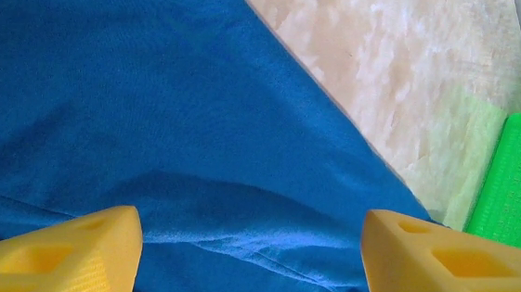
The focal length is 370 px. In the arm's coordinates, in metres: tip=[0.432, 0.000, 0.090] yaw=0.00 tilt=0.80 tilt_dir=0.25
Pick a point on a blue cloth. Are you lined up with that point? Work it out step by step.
Blue cloth: pixel (123, 81)
Spot straight below the gripper: (124, 147)
Offset right in the picture ≈ 0.002 m
Offset up in the picture ≈ 0.026 m
Picture right, in the arm's axes = (cos(yaw), sin(yaw)) = (cos(0.00), sin(0.00)) = (1.000, 0.000)
Picture up, in the arm's axes = (-sin(yaw), cos(yaw)) = (0.000, 1.000)
Move = offset right × picture right + offset up × picture up = 0.002 × (1.000, 0.000) + 0.026 × (0.000, 1.000) = (0.002, 0.026) m
Goal = tip + move = (0.432, 0.000) + (0.002, 0.026) = (0.434, 0.026) m
Length of the move = √(0.002² + 0.026²) = 0.026 m
Lined up (within 0.02 m)? 0.026 ≥ 0.02, so no
